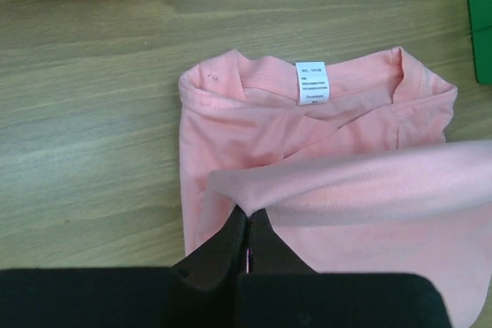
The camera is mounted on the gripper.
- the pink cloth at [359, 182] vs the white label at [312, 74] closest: The pink cloth.
